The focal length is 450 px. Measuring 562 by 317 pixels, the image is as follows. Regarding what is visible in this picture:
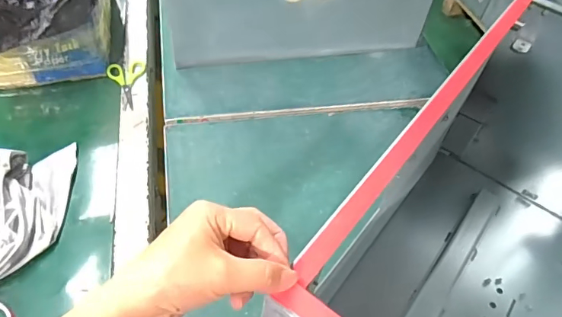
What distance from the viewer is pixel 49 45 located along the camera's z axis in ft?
2.58

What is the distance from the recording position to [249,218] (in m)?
0.28

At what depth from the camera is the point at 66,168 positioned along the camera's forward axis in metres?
0.71

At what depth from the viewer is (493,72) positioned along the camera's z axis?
2.165 feet

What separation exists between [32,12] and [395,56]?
2.292 feet

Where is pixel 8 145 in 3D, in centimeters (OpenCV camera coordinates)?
(-45.9, -2.1, 75.4)

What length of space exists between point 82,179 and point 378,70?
0.61 m

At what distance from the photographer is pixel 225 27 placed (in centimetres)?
84.0

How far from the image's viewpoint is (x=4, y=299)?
58.1cm

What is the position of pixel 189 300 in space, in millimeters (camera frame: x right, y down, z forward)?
(-51, 79, 250)

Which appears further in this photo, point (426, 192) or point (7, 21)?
point (426, 192)

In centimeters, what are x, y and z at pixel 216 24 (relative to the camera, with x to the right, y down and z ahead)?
(-11.9, -24.8, 82.8)

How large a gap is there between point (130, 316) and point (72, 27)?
2.164ft

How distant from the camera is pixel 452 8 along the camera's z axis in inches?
92.26

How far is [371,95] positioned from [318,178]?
0.808 feet

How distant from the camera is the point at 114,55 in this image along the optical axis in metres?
0.90

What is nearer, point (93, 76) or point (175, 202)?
point (175, 202)

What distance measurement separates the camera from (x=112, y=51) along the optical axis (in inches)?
35.99

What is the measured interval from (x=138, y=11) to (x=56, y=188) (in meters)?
0.50

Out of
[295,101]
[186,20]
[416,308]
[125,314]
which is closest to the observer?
[125,314]

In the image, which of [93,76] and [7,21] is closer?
[7,21]

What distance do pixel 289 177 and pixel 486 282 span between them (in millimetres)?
336

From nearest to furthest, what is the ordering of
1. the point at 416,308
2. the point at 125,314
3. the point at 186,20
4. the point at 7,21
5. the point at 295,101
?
the point at 125,314, the point at 416,308, the point at 7,21, the point at 186,20, the point at 295,101
